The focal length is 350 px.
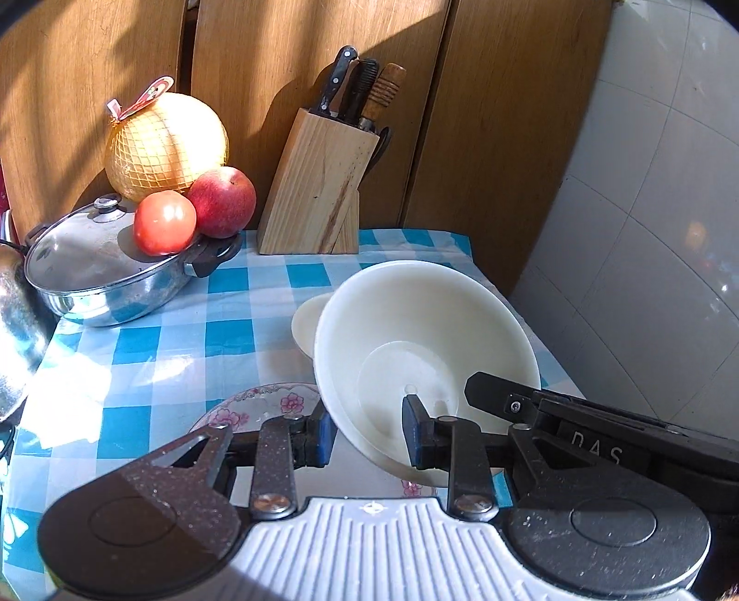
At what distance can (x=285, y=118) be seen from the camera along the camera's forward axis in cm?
43.0

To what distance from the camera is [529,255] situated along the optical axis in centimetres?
78.7

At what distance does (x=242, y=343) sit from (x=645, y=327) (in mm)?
671

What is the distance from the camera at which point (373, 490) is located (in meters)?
0.243

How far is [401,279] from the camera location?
0.547 feet

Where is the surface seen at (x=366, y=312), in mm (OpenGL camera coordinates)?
(-3, 4, -161)

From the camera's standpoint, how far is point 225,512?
5.4 centimetres

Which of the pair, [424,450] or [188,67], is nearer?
[424,450]

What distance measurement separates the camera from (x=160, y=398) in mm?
275

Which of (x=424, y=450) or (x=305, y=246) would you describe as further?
(x=305, y=246)

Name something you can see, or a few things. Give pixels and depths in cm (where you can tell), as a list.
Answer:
- apple [222,201]: 32.6 cm
- blue-checked tablecloth [185,342]: 33.3 cm
- tomato [164,222]: 27.1 cm
- knife block [319,185]: 44.7 cm
- floral plate [259,407]
- lidded steel pot [106,264]: 27.0 cm

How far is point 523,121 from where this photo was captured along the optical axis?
20.67 inches

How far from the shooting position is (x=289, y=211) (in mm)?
459

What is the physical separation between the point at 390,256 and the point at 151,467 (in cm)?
51.6

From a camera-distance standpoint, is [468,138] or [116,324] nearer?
[116,324]

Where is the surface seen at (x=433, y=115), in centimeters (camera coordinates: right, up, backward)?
(10.2, 33.4, -48.5)

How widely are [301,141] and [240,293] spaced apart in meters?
0.212

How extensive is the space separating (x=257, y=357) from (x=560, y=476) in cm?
32.1
